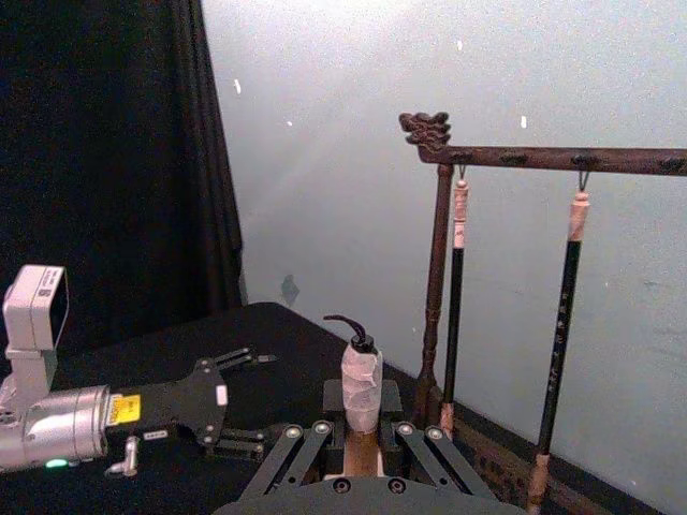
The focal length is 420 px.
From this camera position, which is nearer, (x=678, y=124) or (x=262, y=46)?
(x=678, y=124)

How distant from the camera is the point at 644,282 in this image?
0.37 metres

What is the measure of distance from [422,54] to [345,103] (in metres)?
0.15

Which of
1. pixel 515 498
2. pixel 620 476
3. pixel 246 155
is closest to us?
pixel 515 498

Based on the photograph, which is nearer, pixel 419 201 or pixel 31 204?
pixel 419 201

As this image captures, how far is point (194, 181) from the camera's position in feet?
3.10

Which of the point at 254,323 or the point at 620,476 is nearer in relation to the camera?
the point at 620,476

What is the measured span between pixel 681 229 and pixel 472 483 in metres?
0.34

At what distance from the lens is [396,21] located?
0.52 m

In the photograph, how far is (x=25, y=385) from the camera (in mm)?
290

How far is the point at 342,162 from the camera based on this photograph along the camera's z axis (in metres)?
0.65

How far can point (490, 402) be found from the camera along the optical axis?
530 mm

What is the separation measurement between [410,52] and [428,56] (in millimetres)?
29

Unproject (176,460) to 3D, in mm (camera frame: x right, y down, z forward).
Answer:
(-191, 237, 488)

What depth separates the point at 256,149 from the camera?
33.37 inches

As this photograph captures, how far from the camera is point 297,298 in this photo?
0.85 m

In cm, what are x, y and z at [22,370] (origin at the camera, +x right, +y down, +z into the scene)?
(-21.3, 7.5, 27.9)

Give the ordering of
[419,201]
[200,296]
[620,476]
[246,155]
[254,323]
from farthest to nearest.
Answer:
[200,296] > [246,155] > [254,323] > [419,201] > [620,476]

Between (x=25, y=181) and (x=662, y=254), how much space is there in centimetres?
96.7

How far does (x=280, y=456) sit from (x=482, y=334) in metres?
0.44

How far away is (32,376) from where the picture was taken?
28.6 centimetres

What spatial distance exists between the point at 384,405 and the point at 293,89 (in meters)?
0.66

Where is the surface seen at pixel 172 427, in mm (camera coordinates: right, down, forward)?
(-140, 141, 349)
